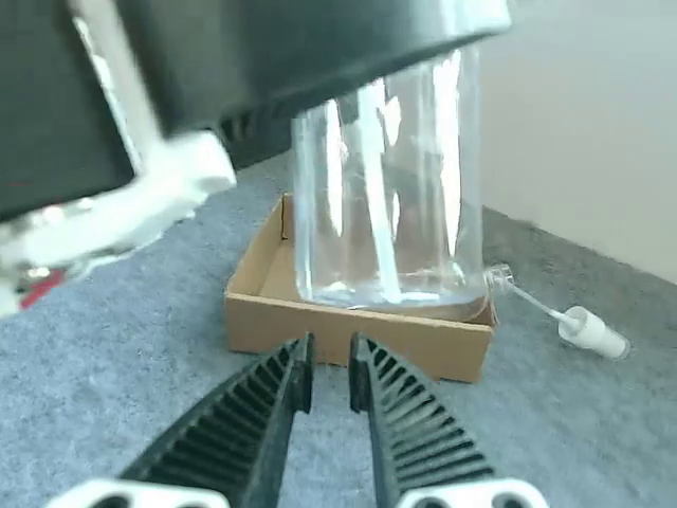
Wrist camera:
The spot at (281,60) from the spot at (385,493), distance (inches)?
Going straight from the spot at (281,60) to the spot at (385,493) covers 2.8 inches.
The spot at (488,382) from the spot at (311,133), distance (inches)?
Going straight from the spot at (488,382) to the spot at (311,133) covers 8.5 inches.
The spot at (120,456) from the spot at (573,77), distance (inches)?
Going straight from the spot at (120,456) to the spot at (573,77) covers 16.9 inches.
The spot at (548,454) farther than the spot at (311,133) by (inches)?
Taking the spot at (311,133) as the reference, the spot at (548,454) is farther away by 4.9 inches.
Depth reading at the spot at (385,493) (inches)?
The camera is separated from the spot at (385,493) by 3.3 inches.
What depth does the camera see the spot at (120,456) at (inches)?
The distance from the camera to the spot at (120,456) comes out to 8.8 inches.
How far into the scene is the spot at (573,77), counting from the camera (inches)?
The z-distance from the camera to the spot at (573,77) is 16.1 inches.
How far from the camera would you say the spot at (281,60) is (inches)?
Looking through the camera, the spot at (281,60) is about 2.5 inches away.
